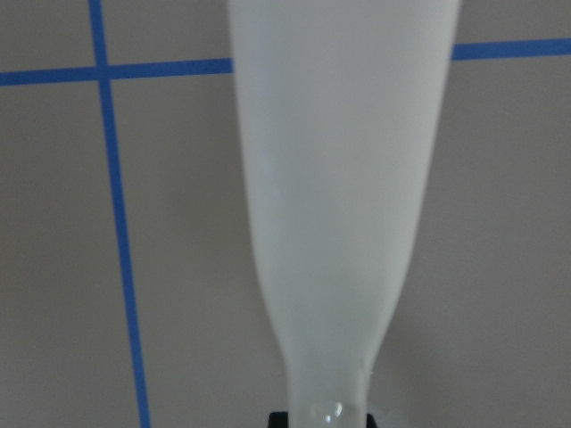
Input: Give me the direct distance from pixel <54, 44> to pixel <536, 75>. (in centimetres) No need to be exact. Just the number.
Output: 34
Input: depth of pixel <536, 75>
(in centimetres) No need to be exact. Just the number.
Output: 26
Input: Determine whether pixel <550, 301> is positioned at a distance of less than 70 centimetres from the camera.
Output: yes
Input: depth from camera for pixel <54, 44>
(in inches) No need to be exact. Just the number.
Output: 12
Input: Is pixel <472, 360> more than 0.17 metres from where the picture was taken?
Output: yes
